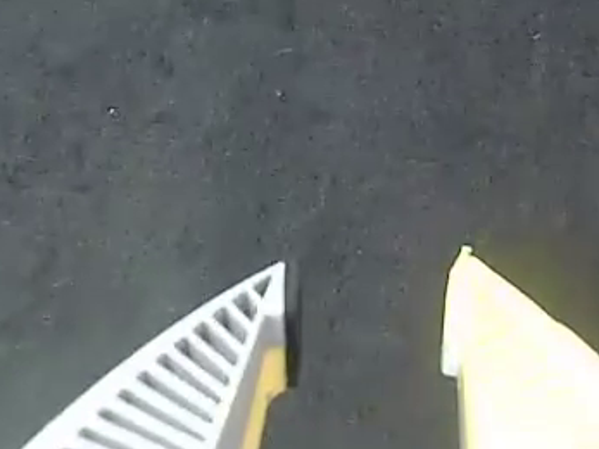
range pixel 277,123 to the black bench at 233,23:
3.3 centimeters
depth order pixel 591,384 vs pixel 563,185 - farther:
Pixel 563,185
distance from pixel 296,28 to pixel 563,185:
8.2 centimeters
Euclidean distance pixel 591,384 to pixel 87,303:
13.2 centimeters
depth at the black bench at 233,23:
21.3 centimeters
depth at pixel 87,303:
19.7 centimeters
